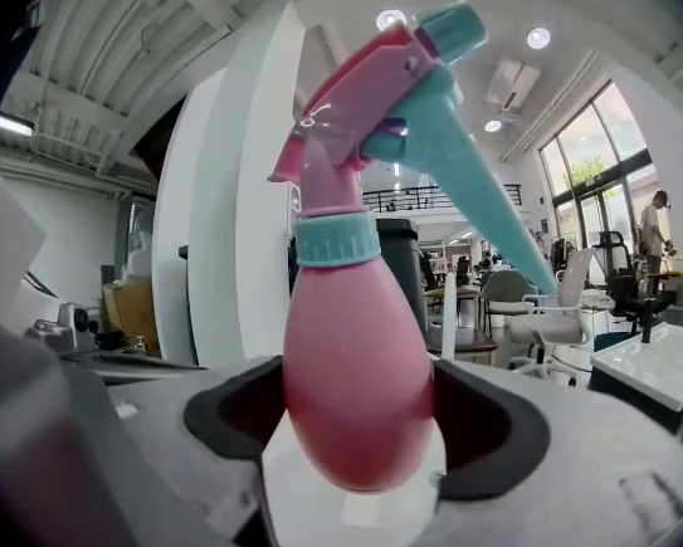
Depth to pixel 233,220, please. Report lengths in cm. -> Roughly 42.8 centimetres
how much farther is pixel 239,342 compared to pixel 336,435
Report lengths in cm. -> Roughly 36.8 centimetres
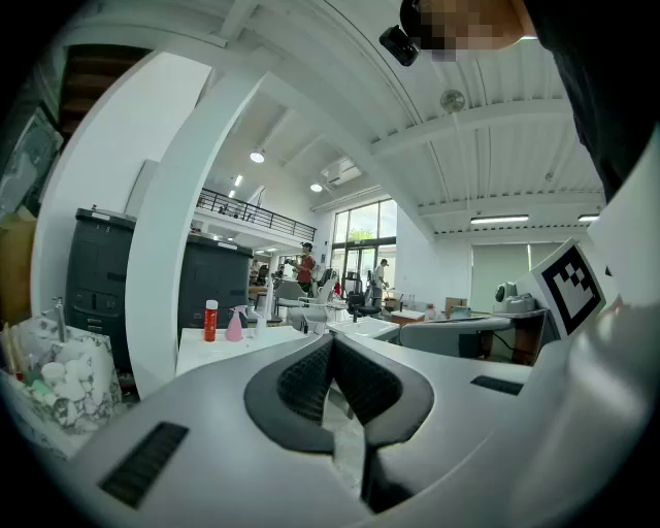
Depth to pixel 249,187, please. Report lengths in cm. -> Roughly 564.0 centimetres
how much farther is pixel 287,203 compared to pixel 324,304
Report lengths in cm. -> Roughly 483.4 centimetres
